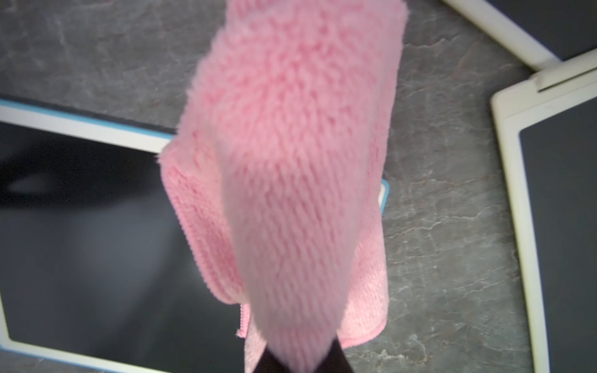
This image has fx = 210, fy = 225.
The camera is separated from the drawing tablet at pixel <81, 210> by 14 cm.
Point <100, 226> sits 14 cm from the camera.
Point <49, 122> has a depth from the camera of 12 cm.
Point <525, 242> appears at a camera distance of 13 cm.
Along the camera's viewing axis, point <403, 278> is 14 cm out.
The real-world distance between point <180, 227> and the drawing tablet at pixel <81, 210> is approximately 7 cm.
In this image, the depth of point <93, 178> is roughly 13 cm.
